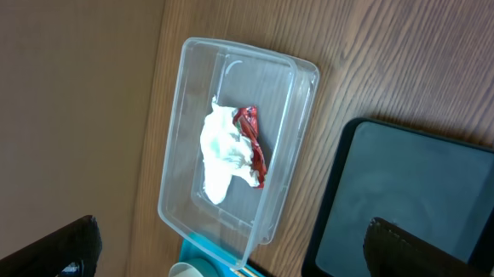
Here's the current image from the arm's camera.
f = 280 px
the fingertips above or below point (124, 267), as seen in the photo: above
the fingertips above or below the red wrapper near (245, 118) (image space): below
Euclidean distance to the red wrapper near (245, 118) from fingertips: 377 millimetres
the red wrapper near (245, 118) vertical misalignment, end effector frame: down by 104 millimetres
